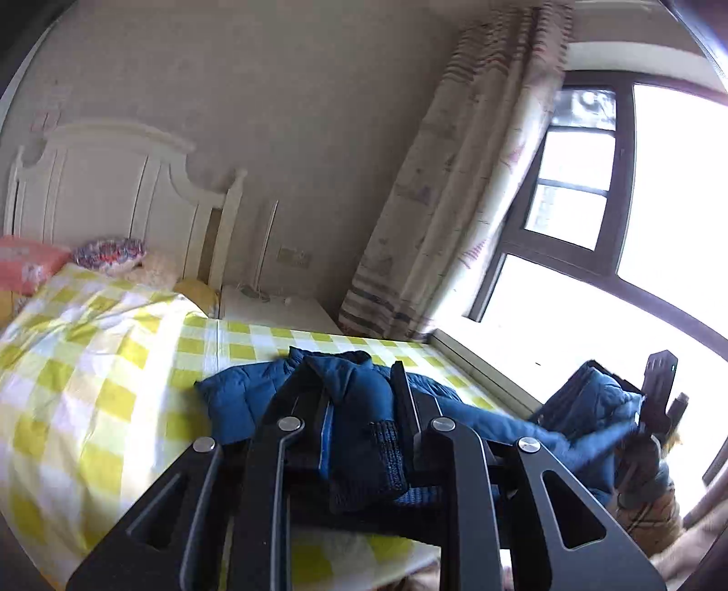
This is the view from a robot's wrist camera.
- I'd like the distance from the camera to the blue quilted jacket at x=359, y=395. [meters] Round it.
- Approximately 0.10 m
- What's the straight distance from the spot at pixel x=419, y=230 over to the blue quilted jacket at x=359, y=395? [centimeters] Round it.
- Approximately 114 cm
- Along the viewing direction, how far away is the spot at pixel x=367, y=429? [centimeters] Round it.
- Approximately 9 cm
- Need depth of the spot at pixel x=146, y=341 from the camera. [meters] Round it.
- Approximately 0.37 m
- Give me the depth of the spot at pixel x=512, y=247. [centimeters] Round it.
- Approximately 116 cm
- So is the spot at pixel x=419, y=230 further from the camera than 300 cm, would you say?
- No
